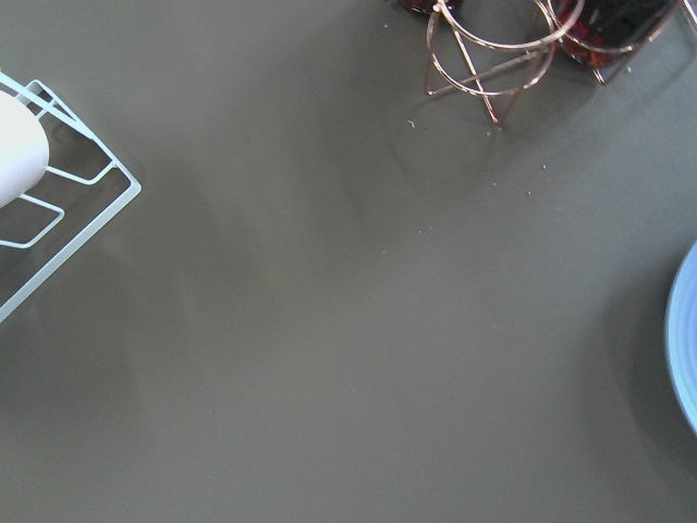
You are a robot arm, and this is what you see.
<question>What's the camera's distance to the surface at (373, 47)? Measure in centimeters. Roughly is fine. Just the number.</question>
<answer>41</answer>
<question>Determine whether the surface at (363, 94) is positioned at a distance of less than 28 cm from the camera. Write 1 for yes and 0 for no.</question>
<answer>0</answer>
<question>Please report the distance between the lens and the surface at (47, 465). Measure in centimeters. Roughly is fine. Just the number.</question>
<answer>39</answer>
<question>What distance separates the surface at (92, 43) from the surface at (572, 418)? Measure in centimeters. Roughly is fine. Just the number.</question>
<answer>49</answer>
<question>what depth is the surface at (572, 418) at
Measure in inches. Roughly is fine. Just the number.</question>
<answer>15</answer>
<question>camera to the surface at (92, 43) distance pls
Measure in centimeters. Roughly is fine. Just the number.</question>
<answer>43</answer>
